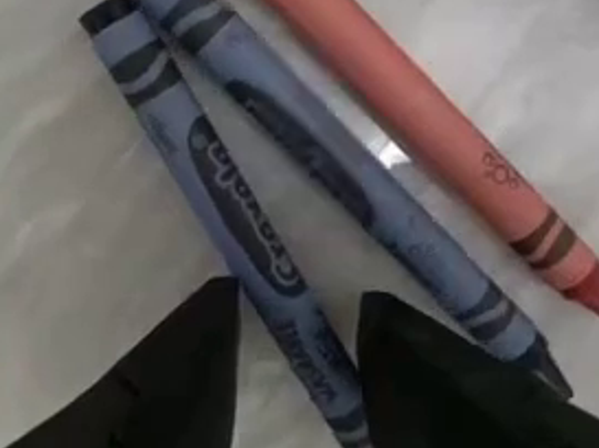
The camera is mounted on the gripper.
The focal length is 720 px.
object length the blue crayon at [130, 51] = 3 inches.
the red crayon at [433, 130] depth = 4 inches.
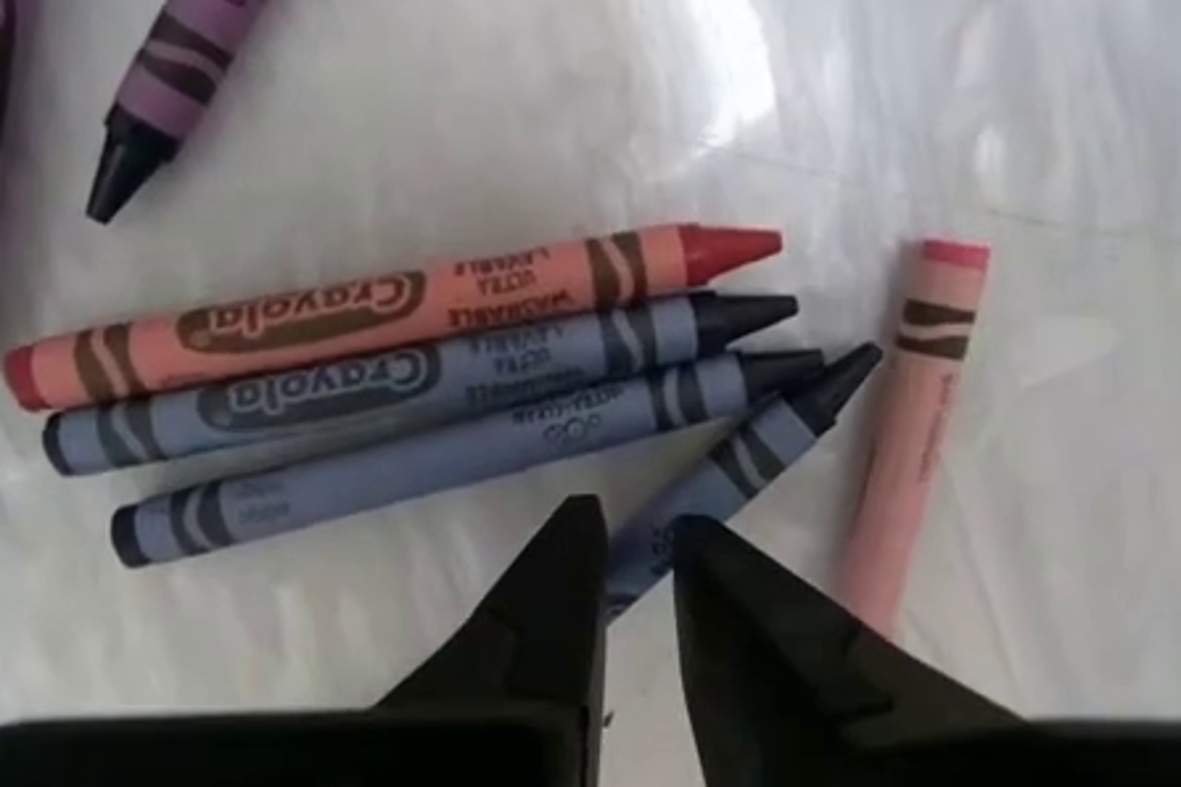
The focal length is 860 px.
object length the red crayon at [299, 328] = 4 inches.
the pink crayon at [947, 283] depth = 5 inches.
